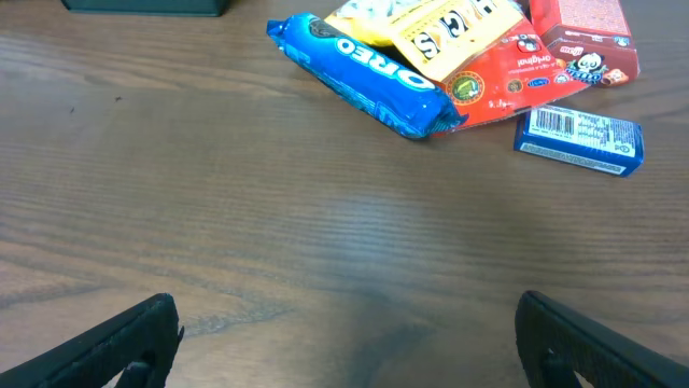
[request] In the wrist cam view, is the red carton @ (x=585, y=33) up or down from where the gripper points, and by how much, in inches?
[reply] 2.8 in up
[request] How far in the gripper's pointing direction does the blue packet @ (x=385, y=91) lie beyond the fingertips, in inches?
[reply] Around 7.5 in
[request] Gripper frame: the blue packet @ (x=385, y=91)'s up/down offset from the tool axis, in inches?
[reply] 1.3 in up
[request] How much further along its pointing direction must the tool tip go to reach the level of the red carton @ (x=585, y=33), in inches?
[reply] Around 9.4 in
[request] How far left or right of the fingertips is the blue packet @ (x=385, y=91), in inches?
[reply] 1.2 in to the right
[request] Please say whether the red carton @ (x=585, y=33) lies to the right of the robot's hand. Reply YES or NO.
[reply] YES
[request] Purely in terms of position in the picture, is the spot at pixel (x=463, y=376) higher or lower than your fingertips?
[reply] Lower
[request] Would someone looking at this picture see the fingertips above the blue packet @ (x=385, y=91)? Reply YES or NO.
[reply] NO
